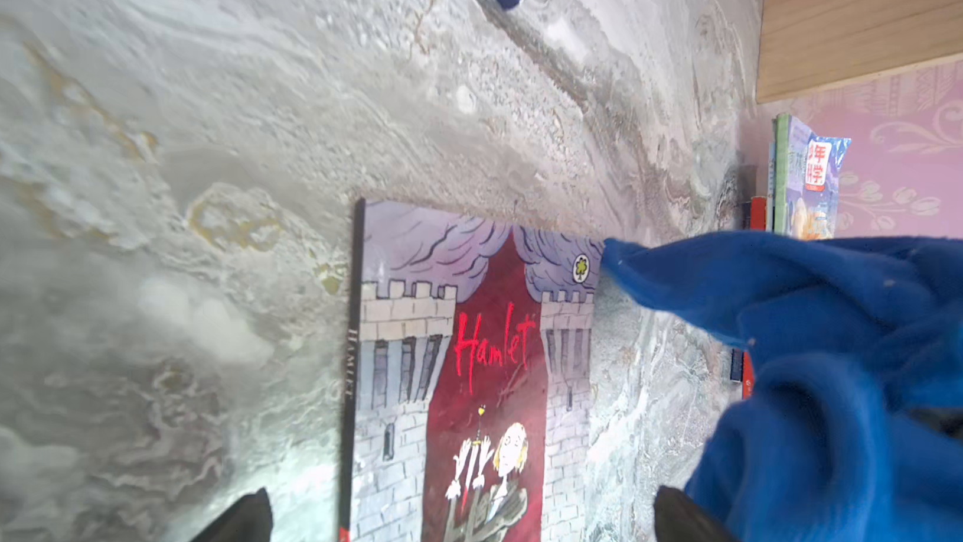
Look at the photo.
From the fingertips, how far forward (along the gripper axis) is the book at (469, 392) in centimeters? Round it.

7 cm

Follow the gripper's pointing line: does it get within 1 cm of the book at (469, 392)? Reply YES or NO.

NO

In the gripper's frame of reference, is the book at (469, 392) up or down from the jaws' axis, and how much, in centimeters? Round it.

2 cm down

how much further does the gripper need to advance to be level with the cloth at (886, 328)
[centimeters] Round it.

5 cm

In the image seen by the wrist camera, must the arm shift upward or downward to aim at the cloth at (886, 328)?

up

